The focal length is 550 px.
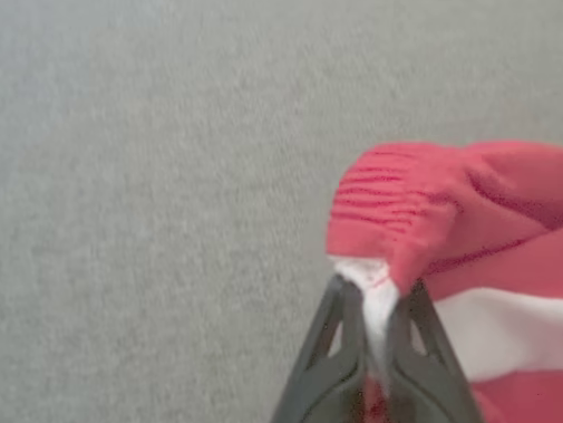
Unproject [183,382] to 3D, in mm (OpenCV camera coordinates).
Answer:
(-28, 50, 163)

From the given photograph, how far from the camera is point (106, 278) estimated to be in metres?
0.188

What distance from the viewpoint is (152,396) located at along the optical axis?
0.161 m

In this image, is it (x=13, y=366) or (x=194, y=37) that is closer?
(x=13, y=366)

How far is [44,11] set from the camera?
314 millimetres

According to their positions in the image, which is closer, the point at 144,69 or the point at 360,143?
the point at 360,143

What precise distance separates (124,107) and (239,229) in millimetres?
87

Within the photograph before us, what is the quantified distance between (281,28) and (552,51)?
0.467 ft

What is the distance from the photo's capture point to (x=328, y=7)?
311 millimetres

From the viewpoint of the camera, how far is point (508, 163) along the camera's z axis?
0.412 ft

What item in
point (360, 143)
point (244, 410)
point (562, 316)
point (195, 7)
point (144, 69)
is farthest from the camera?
point (195, 7)

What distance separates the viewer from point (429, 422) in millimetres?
68

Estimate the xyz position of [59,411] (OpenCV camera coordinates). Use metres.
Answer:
(-0.061, 0.056, 0.160)

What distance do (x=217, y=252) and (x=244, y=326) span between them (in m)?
0.030

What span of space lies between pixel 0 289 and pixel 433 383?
15.8 centimetres

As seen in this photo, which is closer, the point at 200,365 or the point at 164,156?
the point at 200,365

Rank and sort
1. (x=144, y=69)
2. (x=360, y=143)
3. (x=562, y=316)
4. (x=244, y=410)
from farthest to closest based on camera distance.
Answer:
(x=144, y=69) > (x=360, y=143) > (x=244, y=410) > (x=562, y=316)

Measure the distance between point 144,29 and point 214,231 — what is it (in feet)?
0.479

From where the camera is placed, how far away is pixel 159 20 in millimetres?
302

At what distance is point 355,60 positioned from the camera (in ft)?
0.875

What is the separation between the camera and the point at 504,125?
23.0 cm

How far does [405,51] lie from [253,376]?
184 millimetres

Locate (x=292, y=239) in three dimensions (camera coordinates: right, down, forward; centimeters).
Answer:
(0.4, 1.0, 19.4)
